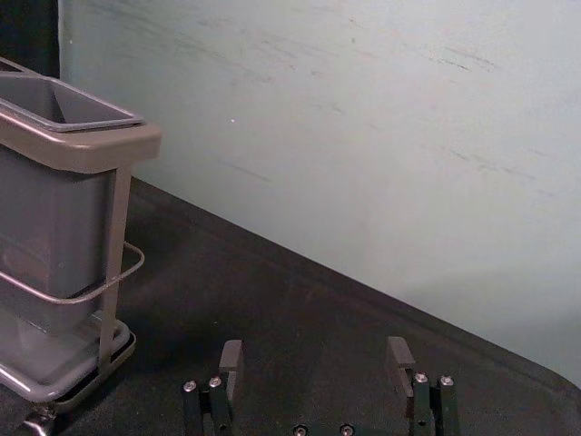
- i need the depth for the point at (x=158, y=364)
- Around 10.3in.
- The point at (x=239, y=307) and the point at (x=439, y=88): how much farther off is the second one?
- Around 10.0in.
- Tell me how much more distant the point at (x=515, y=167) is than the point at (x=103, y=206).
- Around 16.5in.
